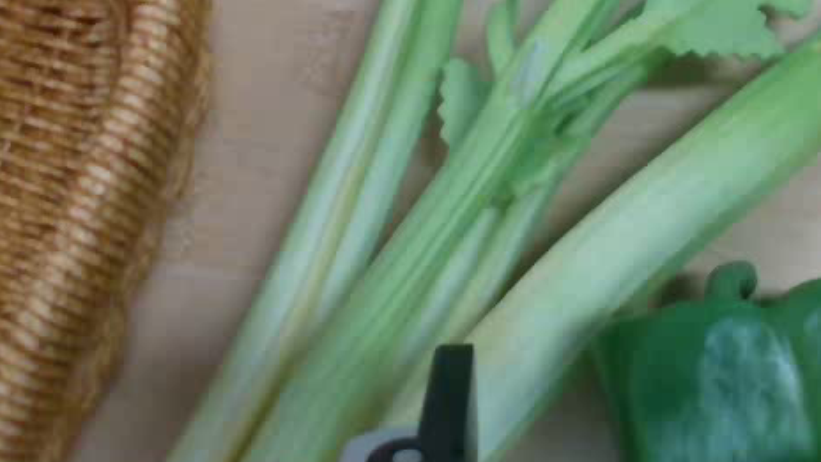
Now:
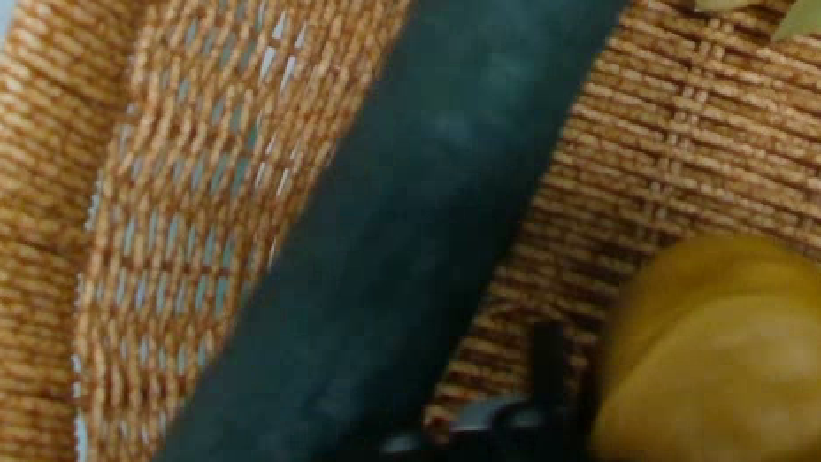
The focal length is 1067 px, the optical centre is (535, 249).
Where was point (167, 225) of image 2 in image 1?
out of view
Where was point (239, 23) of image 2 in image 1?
out of view
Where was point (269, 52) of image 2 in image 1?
out of view
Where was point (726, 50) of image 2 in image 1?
out of view
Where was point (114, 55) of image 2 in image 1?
out of view
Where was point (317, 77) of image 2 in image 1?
out of view
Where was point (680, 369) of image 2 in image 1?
out of view
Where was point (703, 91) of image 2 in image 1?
out of view
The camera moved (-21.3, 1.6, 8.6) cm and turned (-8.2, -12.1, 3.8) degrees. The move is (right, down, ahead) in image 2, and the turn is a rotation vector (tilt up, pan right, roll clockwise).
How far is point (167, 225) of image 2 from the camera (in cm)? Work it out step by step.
In image 1: out of view, so can't triangulate
Estimated depth ≈ 21.2 cm
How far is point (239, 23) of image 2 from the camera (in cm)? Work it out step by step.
In image 1: out of view, so can't triangulate
Estimated depth ≈ 21.6 cm
